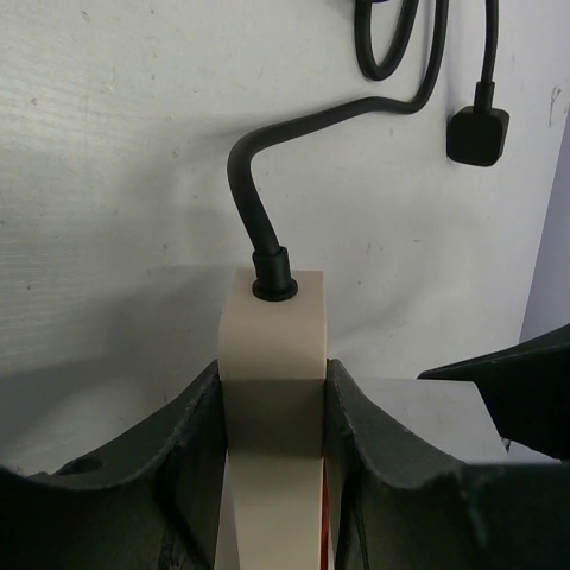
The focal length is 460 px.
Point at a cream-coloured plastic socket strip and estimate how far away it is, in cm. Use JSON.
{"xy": [273, 343], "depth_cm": 11.9}
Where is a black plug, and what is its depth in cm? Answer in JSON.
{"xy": [476, 131], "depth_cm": 30.2}
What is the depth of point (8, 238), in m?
0.118
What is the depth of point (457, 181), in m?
0.344
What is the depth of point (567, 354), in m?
0.181
